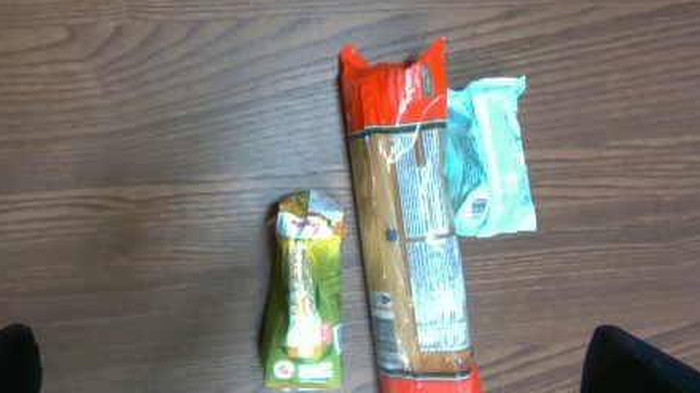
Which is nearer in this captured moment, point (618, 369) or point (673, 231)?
point (618, 369)

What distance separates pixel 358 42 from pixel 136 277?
25.3cm

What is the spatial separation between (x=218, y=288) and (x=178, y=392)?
8.3 centimetres

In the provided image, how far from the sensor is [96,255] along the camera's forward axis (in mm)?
372

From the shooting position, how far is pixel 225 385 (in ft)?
1.297

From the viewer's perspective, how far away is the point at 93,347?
0.373 metres

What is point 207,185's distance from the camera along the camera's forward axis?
15.33 inches

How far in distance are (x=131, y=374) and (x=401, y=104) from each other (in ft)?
0.929

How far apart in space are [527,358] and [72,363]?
36.2 centimetres

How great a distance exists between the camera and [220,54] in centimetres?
39.0

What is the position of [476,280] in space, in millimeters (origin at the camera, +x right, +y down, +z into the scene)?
(103, 69, 440)

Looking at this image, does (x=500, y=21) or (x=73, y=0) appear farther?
(x=500, y=21)

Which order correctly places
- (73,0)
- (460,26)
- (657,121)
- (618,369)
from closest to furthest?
(618,369) → (73,0) → (460,26) → (657,121)

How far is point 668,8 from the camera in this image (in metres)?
0.480

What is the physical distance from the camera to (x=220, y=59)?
39.0 centimetres

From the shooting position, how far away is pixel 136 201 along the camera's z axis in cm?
37.8

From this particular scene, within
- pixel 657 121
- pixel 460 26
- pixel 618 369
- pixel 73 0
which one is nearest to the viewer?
pixel 618 369

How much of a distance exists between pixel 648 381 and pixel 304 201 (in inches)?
12.14

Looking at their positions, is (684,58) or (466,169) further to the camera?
(684,58)

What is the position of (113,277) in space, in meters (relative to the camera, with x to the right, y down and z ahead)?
(-0.177, 0.061, 0.375)

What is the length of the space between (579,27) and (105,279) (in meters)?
0.443

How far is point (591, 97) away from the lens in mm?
462

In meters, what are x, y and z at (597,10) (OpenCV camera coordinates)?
(0.215, -0.163, 0.463)
